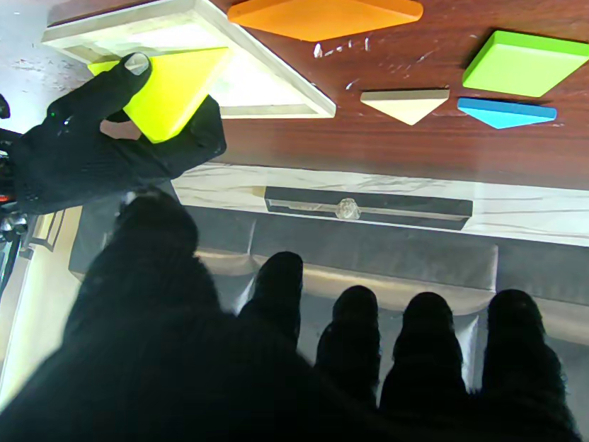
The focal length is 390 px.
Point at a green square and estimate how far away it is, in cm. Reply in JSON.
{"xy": [522, 64], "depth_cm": 20.2}
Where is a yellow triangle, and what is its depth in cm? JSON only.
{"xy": [160, 110], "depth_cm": 25.9}
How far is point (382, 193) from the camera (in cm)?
62.9
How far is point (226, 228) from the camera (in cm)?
77.4
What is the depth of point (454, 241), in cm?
59.7
